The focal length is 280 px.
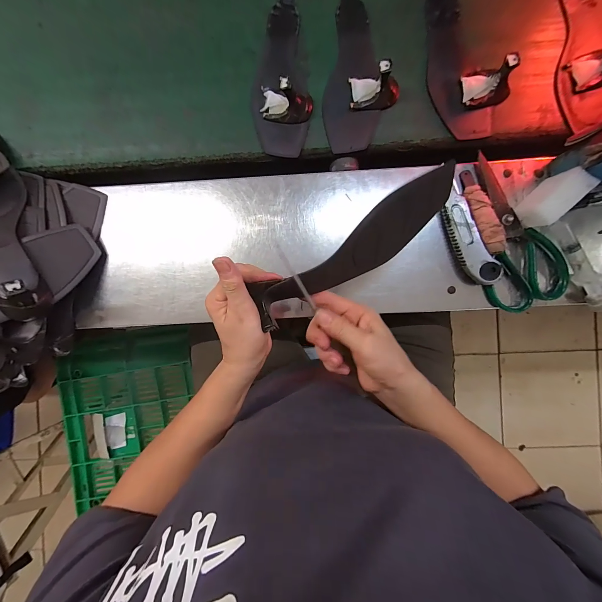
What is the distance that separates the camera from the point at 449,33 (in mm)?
384

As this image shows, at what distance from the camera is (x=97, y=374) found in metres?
0.634

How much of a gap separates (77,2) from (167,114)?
0.710ft

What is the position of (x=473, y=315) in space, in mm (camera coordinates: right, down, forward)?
(711, 58, 1125)

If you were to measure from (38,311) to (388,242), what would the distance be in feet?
1.390

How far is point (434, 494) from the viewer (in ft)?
0.624

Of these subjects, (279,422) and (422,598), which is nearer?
(422,598)

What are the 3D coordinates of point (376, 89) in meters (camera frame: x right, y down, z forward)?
(0.104, -0.292, 0.373)

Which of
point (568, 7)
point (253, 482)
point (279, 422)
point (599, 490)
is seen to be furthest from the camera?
point (599, 490)

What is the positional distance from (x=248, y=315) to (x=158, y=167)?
0.302 meters

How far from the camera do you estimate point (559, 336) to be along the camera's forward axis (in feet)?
4.063

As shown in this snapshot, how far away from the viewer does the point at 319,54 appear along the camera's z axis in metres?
0.389

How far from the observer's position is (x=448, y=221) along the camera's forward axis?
0.356 meters

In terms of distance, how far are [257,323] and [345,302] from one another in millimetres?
95

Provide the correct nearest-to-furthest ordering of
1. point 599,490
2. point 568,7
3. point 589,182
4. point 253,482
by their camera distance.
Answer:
point 253,482 < point 589,182 < point 568,7 < point 599,490

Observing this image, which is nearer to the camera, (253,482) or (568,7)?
(253,482)

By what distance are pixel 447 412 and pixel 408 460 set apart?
109 millimetres

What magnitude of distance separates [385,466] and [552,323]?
1.488 meters

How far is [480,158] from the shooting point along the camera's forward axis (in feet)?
1.175

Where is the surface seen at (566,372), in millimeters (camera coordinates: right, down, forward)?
(1139, 305, 1171)

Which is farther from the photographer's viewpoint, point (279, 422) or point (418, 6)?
point (418, 6)

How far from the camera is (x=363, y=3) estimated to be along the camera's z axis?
0.385 m

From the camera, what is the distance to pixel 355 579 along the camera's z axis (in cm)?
15.2
